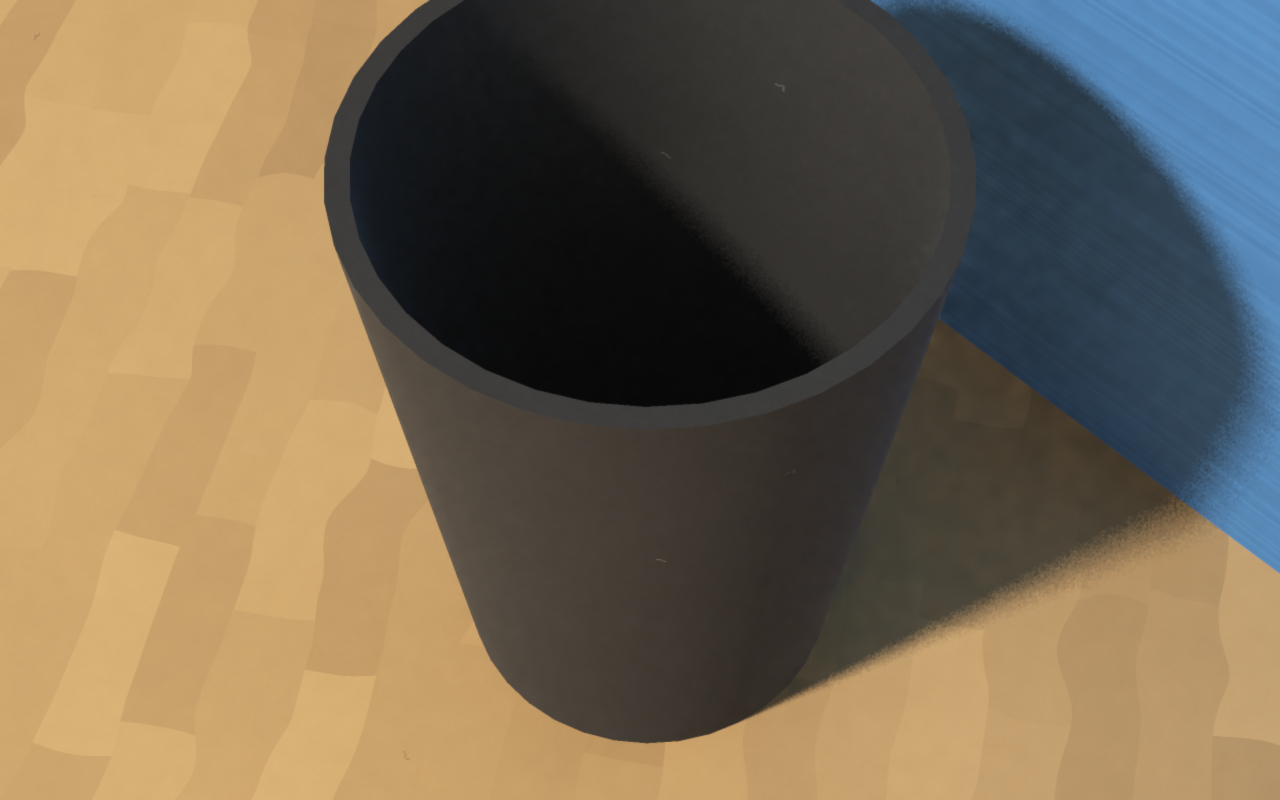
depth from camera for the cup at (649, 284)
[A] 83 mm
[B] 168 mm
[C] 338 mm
[C]

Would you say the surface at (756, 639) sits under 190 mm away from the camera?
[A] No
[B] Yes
[A]

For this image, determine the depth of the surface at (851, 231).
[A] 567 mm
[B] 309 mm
[B]

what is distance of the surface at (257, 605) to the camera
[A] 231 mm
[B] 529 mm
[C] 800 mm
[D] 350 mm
[D]

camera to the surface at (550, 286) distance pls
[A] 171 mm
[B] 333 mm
[B]

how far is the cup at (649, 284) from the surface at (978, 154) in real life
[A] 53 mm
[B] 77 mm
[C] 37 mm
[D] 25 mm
[A]

